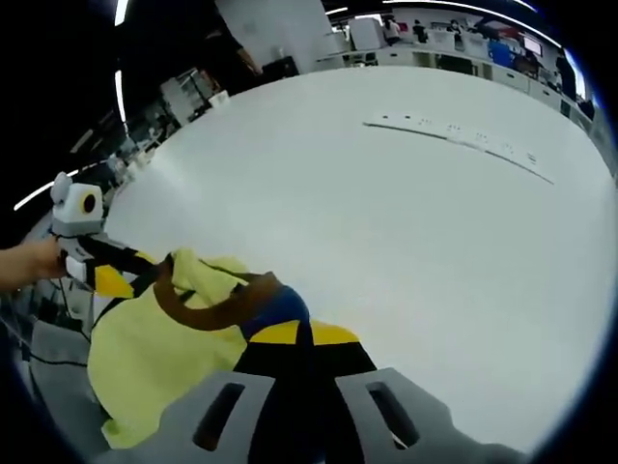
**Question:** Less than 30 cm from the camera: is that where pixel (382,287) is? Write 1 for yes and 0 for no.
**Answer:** 1

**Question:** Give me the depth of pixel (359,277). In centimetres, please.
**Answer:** About 13.1 cm from the camera.

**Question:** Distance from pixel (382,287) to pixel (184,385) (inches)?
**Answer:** ~6.3 in

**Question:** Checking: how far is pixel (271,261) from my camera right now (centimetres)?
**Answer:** About 16.4 cm from the camera.

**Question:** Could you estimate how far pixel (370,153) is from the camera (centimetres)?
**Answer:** Maybe 21.2 cm.

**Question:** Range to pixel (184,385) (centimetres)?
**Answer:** 10.1 cm.

